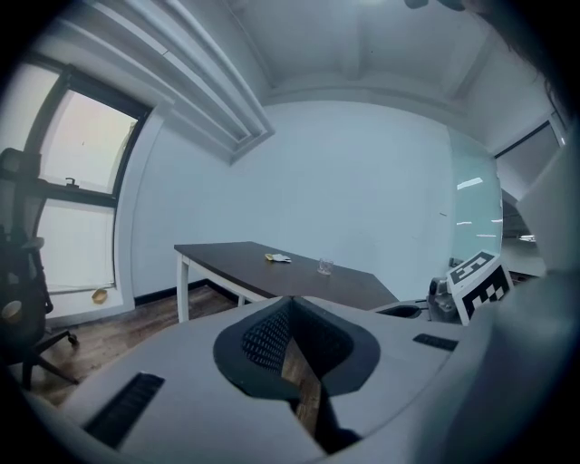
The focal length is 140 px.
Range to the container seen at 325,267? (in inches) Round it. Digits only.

35

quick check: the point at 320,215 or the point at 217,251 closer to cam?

point at 217,251

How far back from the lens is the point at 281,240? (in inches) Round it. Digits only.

59

